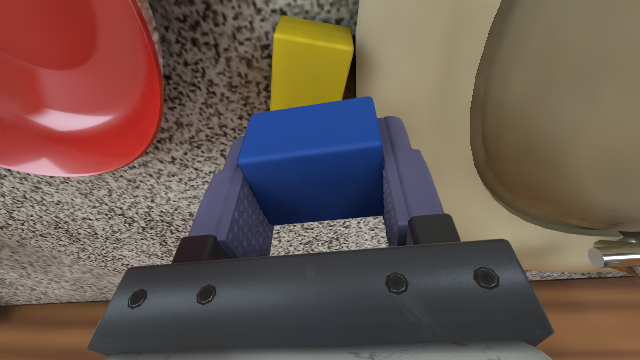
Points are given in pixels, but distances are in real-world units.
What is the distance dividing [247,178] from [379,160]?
47mm

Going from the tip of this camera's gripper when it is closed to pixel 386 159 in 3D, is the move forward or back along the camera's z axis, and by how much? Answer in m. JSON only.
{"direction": "back", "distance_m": 0.035}

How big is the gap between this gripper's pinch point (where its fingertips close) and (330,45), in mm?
57

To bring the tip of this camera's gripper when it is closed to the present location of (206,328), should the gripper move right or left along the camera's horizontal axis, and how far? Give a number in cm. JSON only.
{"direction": "left", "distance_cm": 2.5}

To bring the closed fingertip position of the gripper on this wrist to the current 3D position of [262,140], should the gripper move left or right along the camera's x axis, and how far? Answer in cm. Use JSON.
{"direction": "left", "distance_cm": 2.1}

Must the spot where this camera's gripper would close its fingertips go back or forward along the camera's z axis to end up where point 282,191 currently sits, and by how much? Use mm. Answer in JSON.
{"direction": "back", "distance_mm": 24}

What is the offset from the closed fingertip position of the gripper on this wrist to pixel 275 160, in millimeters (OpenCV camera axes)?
(-16, 3, -35)

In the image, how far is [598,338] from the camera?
32.8cm

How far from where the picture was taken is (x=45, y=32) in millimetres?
159

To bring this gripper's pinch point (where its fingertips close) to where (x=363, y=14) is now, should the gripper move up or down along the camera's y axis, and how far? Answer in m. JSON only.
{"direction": "up", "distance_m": 0.072}

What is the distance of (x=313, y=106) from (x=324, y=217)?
0.045 metres

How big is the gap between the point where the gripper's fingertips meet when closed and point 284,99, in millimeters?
50

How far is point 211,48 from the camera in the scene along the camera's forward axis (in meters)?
0.170

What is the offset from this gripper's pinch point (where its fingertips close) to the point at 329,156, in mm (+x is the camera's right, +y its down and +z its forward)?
(3, 2, -37)

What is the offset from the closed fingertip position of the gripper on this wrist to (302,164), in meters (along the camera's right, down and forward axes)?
(-0.007, 0.004, -0.034)

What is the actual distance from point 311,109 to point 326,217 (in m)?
0.044

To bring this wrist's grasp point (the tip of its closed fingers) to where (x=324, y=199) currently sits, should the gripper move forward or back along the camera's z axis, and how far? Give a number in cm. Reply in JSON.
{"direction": "back", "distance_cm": 2.1}

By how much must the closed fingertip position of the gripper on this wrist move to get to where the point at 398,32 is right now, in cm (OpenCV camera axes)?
(3.8, -6.4, 1.0)

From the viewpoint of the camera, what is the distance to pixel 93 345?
0.062 meters

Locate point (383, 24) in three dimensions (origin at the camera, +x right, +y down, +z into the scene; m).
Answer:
(0.031, -0.077, 0.141)
